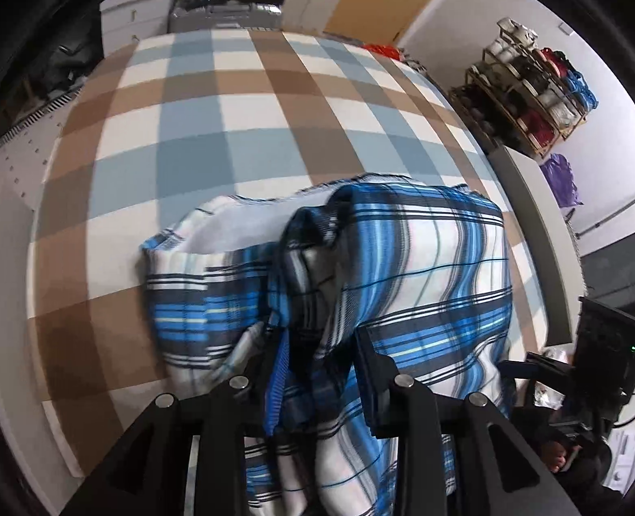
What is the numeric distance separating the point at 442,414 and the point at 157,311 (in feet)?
0.493

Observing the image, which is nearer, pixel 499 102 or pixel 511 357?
pixel 511 357

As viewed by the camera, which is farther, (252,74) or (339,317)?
(252,74)

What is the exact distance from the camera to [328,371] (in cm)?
12.0

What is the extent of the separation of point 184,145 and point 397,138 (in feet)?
0.861

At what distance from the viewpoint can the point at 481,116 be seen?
107.8 centimetres

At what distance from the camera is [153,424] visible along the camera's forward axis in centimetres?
5.0

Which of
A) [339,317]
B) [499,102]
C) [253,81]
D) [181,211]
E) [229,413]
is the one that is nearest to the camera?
[229,413]

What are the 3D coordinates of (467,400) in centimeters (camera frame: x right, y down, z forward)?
(4.9, 4.6, 6.2)

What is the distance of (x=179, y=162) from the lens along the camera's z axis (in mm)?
183

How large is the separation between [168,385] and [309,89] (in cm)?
34.9

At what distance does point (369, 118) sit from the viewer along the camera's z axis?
0.975 ft

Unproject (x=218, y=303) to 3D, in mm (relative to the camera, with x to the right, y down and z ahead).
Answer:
(-58, 26, 138)

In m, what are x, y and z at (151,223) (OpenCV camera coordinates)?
(-0.126, -0.028, 0.159)

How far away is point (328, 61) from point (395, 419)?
1.545 ft

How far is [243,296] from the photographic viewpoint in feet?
0.470

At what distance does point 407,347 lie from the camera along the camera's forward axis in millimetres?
142

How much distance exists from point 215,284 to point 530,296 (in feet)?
1.621

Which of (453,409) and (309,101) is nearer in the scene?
(453,409)

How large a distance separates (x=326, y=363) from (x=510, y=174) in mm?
542

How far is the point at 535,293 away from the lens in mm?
346

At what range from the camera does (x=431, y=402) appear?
0.062 meters

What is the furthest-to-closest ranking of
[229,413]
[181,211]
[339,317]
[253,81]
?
1. [253,81]
2. [181,211]
3. [339,317]
4. [229,413]
